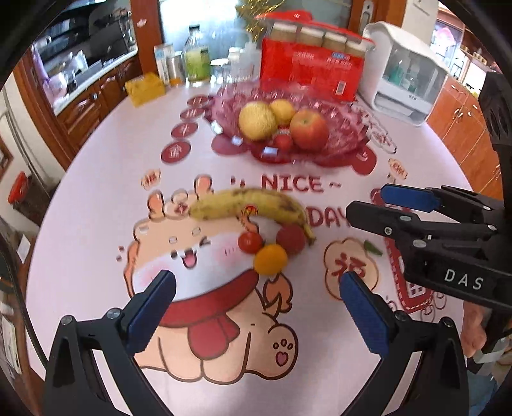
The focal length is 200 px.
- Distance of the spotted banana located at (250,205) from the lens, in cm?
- 22.1 centimetres
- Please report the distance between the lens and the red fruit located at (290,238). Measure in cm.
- 20.5 centimetres
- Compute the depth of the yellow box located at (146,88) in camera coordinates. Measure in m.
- 0.385 metres
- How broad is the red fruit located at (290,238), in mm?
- 34 millimetres
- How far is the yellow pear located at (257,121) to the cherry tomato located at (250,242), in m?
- 0.180 metres
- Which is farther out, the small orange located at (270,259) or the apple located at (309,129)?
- The apple
